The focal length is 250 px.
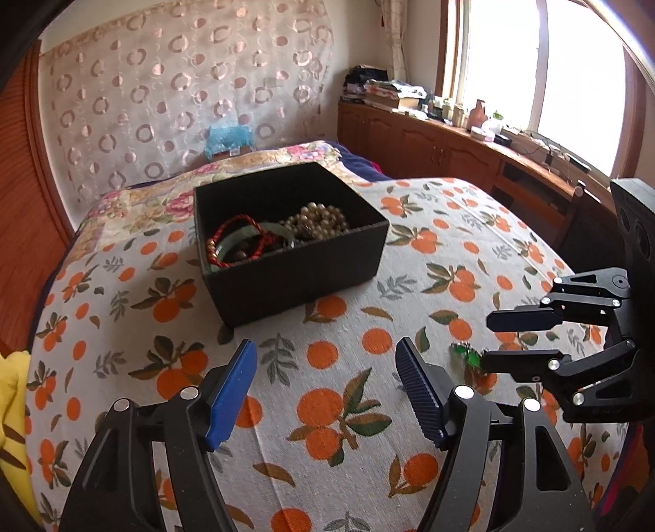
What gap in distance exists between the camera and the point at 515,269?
0.754 feet

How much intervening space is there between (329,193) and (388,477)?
232mm

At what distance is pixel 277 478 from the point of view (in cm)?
10.3

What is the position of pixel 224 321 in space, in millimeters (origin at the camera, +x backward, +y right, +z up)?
(-161, -70, -30)

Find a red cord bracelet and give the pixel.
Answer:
(237, 242)

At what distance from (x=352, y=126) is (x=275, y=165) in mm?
1093

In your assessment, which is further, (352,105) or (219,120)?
(352,105)

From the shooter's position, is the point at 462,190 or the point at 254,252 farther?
the point at 462,190

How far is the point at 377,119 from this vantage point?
1.57 meters

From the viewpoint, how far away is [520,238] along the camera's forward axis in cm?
27.7

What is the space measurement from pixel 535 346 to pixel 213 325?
0.886 feet

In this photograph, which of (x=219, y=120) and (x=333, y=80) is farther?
(x=333, y=80)

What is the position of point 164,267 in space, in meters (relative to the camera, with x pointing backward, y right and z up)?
(-0.208, -0.158, 0.010)

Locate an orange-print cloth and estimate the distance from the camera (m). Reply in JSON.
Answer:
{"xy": [327, 410], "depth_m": 0.134}

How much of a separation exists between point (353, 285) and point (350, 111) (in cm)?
210.3

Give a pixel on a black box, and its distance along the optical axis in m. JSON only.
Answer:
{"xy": [294, 271], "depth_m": 0.158}

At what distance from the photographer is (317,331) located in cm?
17.2

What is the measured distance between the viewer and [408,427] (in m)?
0.13

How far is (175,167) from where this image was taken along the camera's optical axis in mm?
1563

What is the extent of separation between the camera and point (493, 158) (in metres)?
0.96

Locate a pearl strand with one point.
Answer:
(316, 218)
